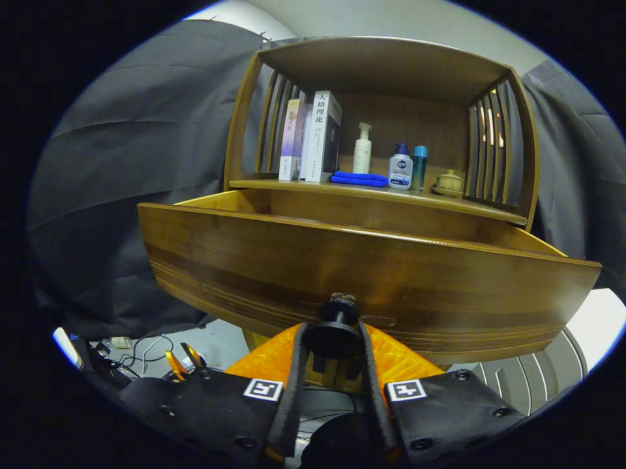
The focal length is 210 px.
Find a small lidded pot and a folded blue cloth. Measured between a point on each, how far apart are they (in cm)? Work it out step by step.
Small lidded pot: at (449, 182), depth: about 47.3 cm
Folded blue cloth: at (359, 178), depth: about 46.5 cm
Offset in the image plane: about 23.5 cm
Depth offset = 47.3 - 46.5 = 0.8 cm
Straight-line distance = sqrt(offset in the image plane^2 + depth offset^2) = sqrt(23.5^2 + 0.8^2) = 23.5 cm
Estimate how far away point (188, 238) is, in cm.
16.3
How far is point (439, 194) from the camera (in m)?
0.513
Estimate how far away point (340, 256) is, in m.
0.137
